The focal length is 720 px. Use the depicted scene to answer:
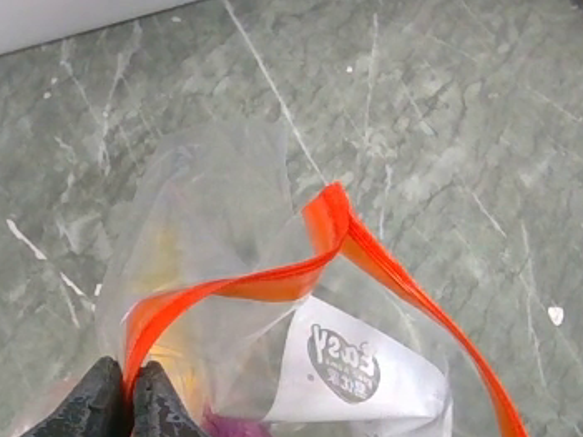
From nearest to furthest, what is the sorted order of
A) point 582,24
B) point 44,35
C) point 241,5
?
point 44,35
point 241,5
point 582,24

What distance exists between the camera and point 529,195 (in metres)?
0.441

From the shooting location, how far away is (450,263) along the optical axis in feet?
1.348

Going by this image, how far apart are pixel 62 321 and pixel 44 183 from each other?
0.259ft

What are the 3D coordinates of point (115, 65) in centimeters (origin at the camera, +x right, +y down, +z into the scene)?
(-10.3, -8.9, 41.7)

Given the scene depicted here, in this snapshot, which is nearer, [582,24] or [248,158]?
[248,158]

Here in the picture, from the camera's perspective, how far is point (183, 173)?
15.37 inches

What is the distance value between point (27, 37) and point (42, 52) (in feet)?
0.070

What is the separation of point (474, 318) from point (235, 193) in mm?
143

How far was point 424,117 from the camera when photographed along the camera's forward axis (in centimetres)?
44.8

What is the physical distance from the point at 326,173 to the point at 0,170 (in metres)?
0.181

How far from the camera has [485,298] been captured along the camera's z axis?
40.7 cm

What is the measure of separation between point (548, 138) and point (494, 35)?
0.247 ft

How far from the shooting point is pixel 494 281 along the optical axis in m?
0.412

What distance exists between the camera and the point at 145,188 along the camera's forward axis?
0.382 m

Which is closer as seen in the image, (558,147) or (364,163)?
(364,163)

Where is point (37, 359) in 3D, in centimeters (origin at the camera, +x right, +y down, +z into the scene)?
(-12.5, 6.9, 33.6)

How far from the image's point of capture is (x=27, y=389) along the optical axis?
1.079 ft

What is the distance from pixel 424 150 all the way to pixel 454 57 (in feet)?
0.231

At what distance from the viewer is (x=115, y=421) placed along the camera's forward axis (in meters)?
0.109

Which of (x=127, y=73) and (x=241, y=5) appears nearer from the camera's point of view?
(x=127, y=73)

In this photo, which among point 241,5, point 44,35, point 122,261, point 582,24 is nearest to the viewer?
point 122,261

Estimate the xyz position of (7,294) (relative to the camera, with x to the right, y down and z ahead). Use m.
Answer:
(-0.144, 0.038, 0.346)
